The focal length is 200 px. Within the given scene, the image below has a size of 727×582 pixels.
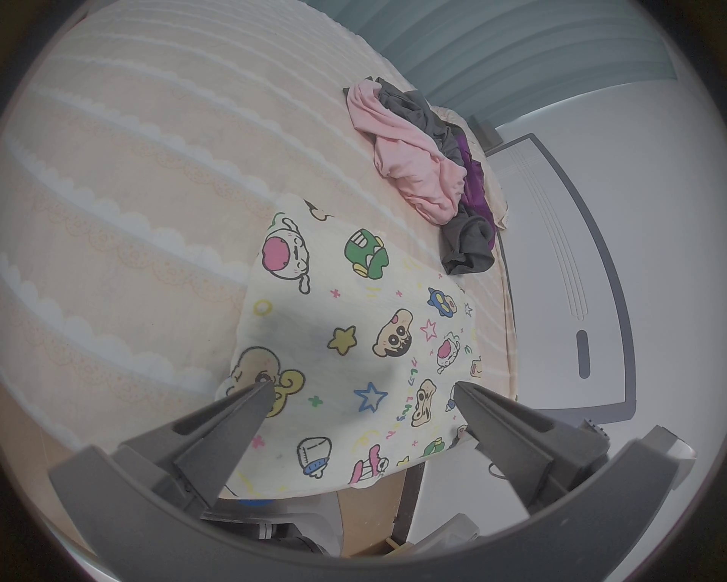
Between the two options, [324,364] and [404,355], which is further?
[404,355]

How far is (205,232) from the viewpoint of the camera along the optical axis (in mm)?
111

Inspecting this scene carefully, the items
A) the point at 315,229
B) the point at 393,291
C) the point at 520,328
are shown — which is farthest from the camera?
the point at 520,328

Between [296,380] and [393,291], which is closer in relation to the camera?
[296,380]

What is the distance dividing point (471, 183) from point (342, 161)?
0.941 feet

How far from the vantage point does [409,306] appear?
19.2cm

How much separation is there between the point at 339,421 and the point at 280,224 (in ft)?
0.481

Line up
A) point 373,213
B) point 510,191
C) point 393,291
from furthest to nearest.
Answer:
point 510,191
point 373,213
point 393,291

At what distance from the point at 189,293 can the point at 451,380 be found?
0.883 feet

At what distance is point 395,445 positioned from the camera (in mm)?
150

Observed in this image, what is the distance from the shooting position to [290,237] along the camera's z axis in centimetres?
13.7

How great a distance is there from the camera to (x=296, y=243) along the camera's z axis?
0.138 m

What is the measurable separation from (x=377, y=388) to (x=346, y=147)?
28.2 centimetres

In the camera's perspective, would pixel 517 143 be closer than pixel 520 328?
No

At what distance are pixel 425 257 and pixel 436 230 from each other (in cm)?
8.9

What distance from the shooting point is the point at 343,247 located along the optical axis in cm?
16.1

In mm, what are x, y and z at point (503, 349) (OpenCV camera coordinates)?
(479, 198, 567)

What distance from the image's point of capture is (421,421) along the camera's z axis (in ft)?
0.568

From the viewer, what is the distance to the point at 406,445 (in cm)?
15.9

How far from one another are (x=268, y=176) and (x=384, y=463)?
0.277 meters

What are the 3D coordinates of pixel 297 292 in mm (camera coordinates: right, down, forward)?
(-44, 1, 128)

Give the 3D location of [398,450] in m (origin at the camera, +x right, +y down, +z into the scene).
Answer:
(0.033, 0.150, 0.152)

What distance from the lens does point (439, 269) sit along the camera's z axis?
1.061 ft
